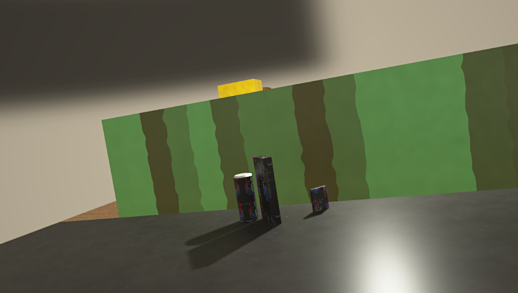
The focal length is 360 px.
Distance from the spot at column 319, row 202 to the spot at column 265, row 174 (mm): 198
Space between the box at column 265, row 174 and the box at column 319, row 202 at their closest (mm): 111
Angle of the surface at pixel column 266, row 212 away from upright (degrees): 0
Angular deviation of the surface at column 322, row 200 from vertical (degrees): 0
